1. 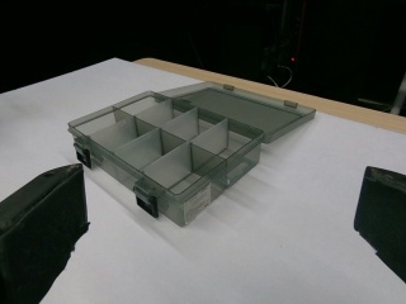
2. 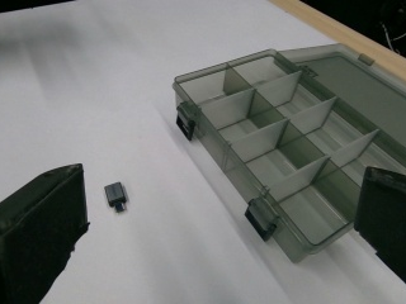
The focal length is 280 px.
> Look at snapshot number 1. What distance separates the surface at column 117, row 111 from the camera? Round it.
14 inches.
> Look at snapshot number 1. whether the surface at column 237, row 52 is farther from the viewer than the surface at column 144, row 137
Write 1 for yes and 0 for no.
1
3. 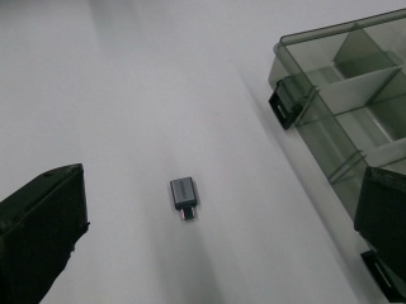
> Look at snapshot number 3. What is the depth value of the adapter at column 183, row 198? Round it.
7 inches.
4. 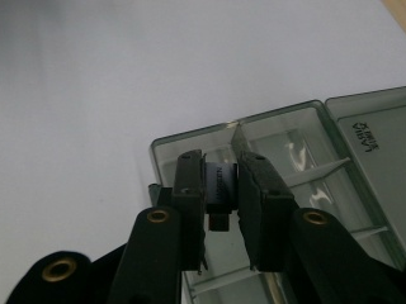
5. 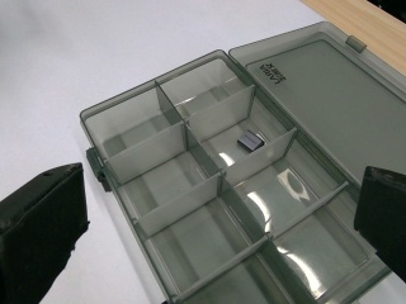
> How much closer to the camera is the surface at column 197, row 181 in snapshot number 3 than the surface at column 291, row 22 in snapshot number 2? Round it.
10 inches.
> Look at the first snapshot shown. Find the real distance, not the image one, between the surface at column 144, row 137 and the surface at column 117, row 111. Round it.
3 inches.
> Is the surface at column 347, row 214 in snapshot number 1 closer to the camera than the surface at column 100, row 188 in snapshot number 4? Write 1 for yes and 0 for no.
0
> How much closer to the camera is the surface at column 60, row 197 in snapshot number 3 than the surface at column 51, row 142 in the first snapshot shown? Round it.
12 inches.
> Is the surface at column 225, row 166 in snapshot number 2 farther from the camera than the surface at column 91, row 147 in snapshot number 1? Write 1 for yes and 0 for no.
0
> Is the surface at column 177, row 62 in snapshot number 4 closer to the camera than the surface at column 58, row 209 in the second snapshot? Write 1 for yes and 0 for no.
0
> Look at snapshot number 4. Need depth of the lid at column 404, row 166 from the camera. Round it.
9 inches.
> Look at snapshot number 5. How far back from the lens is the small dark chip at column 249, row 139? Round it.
9 inches.
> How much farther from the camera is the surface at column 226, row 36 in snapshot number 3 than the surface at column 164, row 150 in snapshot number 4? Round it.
3 inches.
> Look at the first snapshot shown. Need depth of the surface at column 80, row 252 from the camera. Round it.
9 inches.
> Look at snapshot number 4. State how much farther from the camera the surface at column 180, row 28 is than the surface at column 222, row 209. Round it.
7 inches.
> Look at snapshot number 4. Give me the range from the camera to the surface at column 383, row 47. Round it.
11 inches.
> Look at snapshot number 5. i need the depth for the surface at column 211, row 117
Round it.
8 inches.
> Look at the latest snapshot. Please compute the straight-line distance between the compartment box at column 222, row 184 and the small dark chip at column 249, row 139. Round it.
2 inches.
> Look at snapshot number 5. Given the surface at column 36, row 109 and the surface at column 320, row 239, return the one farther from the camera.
The surface at column 36, row 109.
